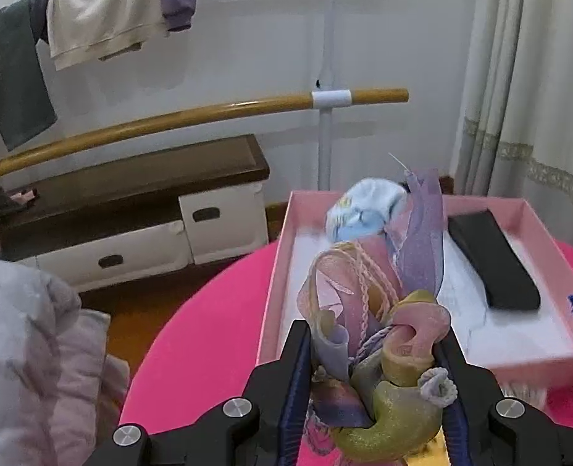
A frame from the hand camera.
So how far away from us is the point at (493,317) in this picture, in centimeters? Maybe 35.5cm.
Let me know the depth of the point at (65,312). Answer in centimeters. That's 59.0cm.
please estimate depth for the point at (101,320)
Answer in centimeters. The depth is 69.4cm.
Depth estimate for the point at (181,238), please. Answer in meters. 1.408m.
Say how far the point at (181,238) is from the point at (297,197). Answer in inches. Just about 39.9in.
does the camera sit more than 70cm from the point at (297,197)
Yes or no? No
